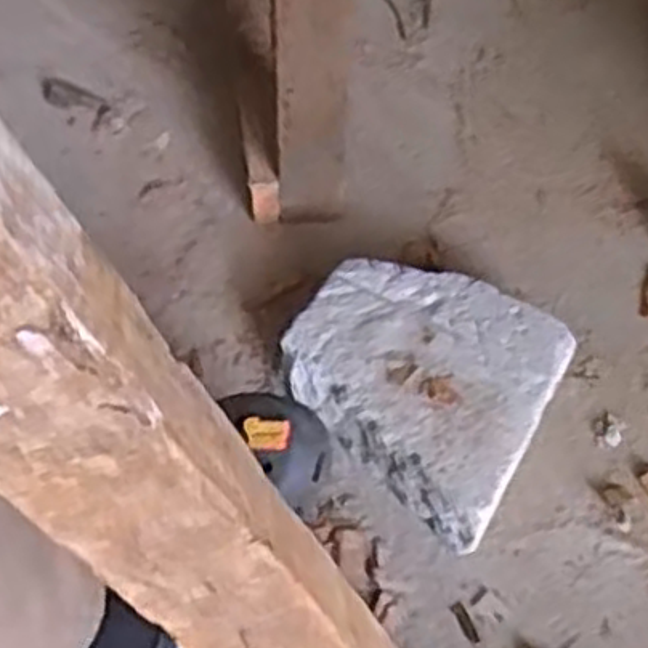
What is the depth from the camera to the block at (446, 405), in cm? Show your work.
Edges: (285, 330), (526, 452)
True size parallel to the image plane: about 21.1 cm
Size in pixels = sqrt((526 - 285)^2 + (452 - 330)^2) = 270 px
Focal length: about 1040 px
Distance = focal length * true size / size in pixels = 1040 * 21.1 / 270 = 81.3 cm
